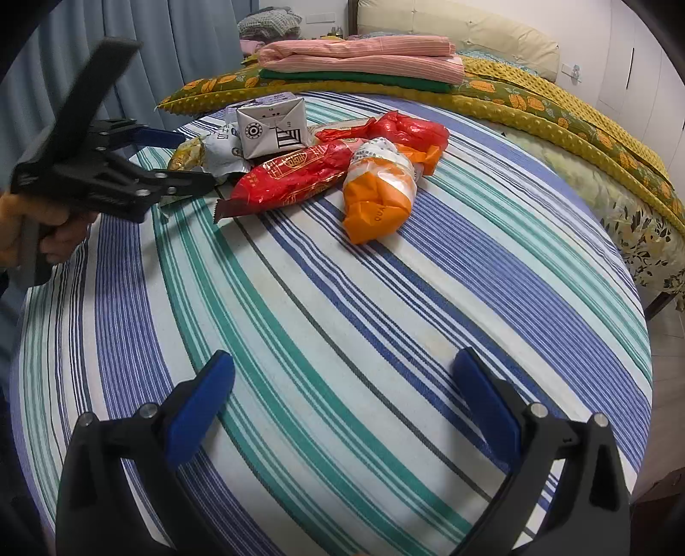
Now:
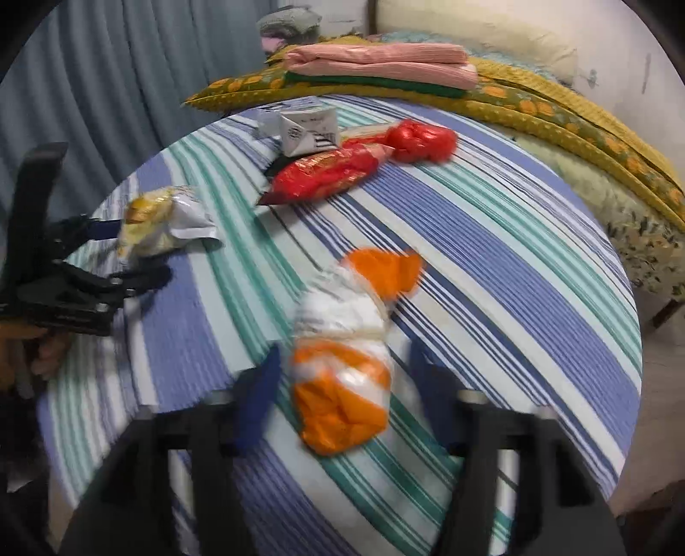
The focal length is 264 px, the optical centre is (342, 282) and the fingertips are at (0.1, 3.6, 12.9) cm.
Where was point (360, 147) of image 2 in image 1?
[337, 143]
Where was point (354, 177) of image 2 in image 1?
[330, 177]
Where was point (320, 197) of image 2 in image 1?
[291, 204]
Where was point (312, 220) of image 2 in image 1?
[282, 231]
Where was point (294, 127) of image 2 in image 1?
[253, 124]
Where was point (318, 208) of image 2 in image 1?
[290, 217]
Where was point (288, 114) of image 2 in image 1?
[247, 109]
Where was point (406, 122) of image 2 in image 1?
[390, 114]
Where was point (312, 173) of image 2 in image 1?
[280, 175]
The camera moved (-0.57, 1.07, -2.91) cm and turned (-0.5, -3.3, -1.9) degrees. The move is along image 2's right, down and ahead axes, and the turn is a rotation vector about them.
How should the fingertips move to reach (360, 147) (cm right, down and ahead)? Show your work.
Same point in image 1: (337, 143)
Lens distortion: too large to triangulate
Depth ≈ 20.4 cm
Right of the camera ≈ 1.5 cm
Down from the camera ≈ -11.6 cm
Offset = (right, down, depth) − fingertips = (1.5, -11.6, 20.4) − (0.1, 3.6, 12.9) = (1.4, -15.2, 7.5) cm
Is that point where the fingertips would close? no
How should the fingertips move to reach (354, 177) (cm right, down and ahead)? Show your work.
Same point in image 1: (330, 177)
Lens distortion: small
Corrected for the turn = (330, 177) rotated by (0.5, 3.3, 1.9) degrees = (349, 174)
Parallax in x = 349 − 354 = -5 px, too small to triangulate
Depth ≈ 20.4 cm
Right of the camera ≈ 0.9 cm
Down from the camera ≈ -8.7 cm
Offset = (right, down, depth) − fingertips = (0.9, -8.7, 20.4) − (0.1, 3.6, 12.9) = (0.8, -12.3, 7.5) cm
Is that point where the fingertips would close? no
